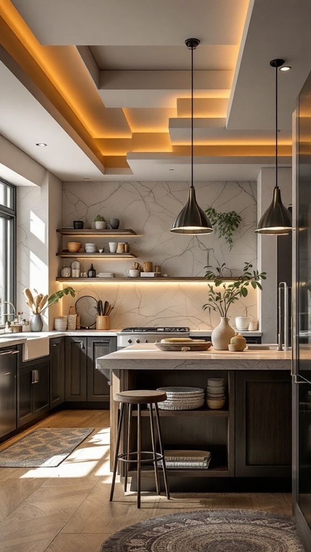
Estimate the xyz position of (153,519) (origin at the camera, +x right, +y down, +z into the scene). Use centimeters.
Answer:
(-1, 138, 327)

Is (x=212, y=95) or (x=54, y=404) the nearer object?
(x=212, y=95)

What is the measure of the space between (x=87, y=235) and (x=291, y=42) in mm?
4354

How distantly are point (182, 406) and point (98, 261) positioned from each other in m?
4.00

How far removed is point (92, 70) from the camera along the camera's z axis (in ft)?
14.8

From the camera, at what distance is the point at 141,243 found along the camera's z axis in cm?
750

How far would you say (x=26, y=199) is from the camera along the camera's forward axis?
6.98 metres

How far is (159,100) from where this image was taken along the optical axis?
5.21m

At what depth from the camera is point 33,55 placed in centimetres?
446

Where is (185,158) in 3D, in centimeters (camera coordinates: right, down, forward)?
(34, -131, 643)

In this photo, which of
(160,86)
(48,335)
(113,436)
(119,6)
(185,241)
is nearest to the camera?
(119,6)

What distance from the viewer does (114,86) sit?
4.81m

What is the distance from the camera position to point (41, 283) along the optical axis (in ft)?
22.8

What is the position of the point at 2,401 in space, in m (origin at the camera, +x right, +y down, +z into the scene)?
(-1.34, 1.10, 5.03)

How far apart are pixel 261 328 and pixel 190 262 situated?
50.5 inches

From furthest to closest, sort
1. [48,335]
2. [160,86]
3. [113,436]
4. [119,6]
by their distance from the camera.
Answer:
[48,335]
[160,86]
[113,436]
[119,6]

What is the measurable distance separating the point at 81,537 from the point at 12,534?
0.39 metres

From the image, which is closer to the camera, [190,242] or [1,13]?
[1,13]

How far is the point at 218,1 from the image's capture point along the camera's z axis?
11.1 ft

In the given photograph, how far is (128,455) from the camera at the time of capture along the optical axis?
12.3ft

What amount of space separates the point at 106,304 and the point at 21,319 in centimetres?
112

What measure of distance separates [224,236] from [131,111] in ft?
7.03

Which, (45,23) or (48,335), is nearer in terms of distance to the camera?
(45,23)
